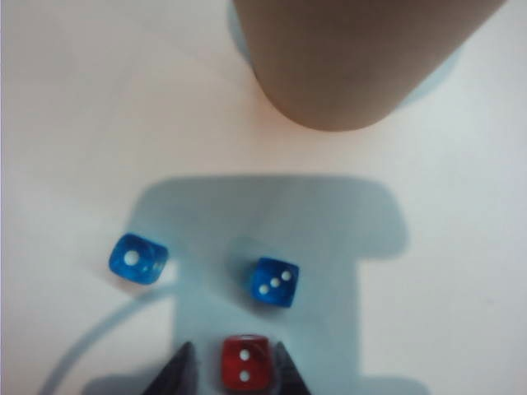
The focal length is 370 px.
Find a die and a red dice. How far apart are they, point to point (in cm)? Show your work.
Die: at (137, 259), depth: about 10.2 cm
Red dice: at (245, 355), depth: about 10.0 cm
Offset in the image plane: about 3.9 cm
Depth offset = 10.2 - 10.0 = 0.2 cm
Total distance = sqrt(offset in the image plane^2 + depth offset^2) = sqrt(3.9^2 + 0.2^2) = 3.9 cm
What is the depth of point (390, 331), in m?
0.108
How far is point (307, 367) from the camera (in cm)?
10.6
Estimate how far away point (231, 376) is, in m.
0.099
